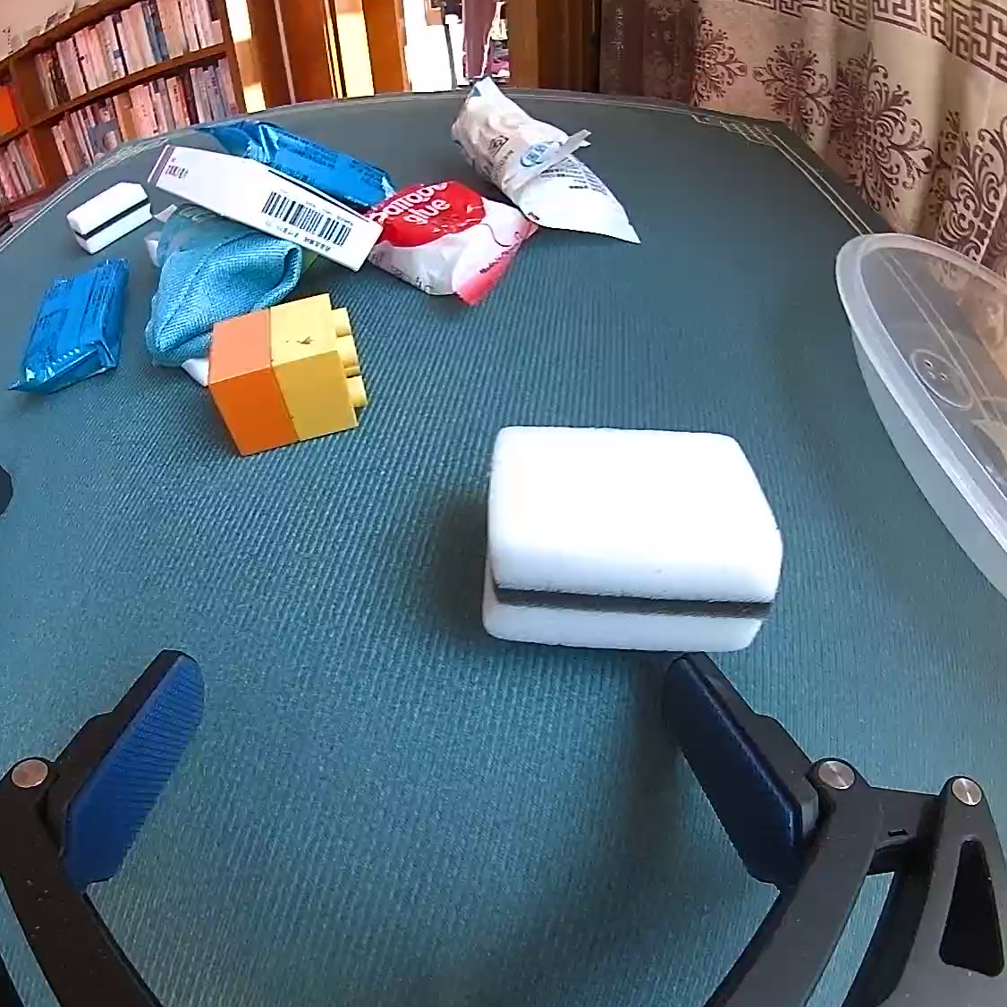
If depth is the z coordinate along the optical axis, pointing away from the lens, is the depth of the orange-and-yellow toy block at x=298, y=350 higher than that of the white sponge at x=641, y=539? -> yes
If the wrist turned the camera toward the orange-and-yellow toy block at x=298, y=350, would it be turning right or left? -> left
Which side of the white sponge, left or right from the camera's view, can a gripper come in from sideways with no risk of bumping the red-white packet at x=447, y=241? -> right
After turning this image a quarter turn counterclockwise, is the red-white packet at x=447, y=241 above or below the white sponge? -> below
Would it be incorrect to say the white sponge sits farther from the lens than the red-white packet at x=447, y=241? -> yes
